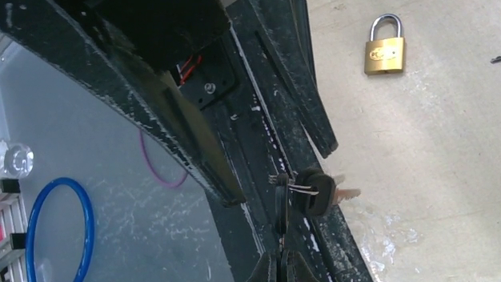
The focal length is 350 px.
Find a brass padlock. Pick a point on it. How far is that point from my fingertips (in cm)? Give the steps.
Where the fingertips would meet: pixel (283, 242), depth ~ 14.8 cm
Brass padlock: pixel (384, 58), depth ~ 33.1 cm
Forward = object depth - fingertip depth = 33.1 - 14.8 = 18.3 cm
Right of the fingertips ~ 9.4 cm
Down from the fingertips ~ -14.3 cm
Total distance = sqrt(forward**2 + right**2 + down**2) = sqrt(18.3**2 + 9.4**2 + (-14.3)**2) = 25.1 cm
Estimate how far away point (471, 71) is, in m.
0.30
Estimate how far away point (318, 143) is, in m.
0.13
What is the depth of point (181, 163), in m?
0.13
